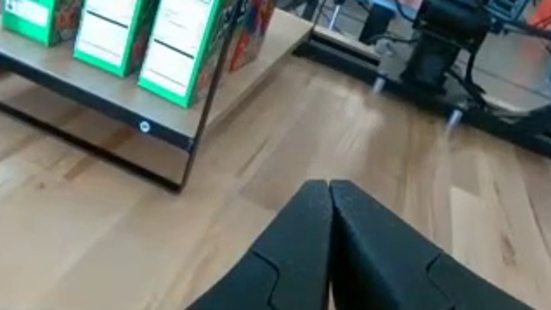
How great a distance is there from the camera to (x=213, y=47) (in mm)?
392

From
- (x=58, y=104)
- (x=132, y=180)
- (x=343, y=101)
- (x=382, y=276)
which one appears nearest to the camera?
(x=382, y=276)

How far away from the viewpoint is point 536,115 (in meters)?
0.714

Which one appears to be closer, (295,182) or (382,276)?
(382,276)

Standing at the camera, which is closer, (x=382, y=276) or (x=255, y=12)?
(x=382, y=276)

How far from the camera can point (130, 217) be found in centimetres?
36.0

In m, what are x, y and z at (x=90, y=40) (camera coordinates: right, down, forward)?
(-0.136, -0.084, 0.409)

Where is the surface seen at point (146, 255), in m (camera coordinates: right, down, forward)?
(-0.076, 0.058, 0.336)

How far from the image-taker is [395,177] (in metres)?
0.532

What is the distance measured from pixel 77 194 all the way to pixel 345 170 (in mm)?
244

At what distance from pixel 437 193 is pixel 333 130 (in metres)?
0.120

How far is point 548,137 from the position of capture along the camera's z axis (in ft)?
2.396

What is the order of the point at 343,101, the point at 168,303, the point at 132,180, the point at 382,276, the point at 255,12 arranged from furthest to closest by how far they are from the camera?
the point at 343,101
the point at 255,12
the point at 132,180
the point at 168,303
the point at 382,276

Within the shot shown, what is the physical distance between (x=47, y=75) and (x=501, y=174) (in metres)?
0.479

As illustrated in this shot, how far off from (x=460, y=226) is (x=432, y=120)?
0.786 ft

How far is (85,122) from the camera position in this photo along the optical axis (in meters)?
0.437

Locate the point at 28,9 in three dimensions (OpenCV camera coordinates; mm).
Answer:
(-183, -108, 409)

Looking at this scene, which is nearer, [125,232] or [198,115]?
[125,232]

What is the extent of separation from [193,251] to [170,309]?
5.0cm

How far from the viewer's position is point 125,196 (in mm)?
377

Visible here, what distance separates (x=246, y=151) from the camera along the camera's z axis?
1.584 feet

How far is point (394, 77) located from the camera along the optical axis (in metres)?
0.737

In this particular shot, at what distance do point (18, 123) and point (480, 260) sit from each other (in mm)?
370
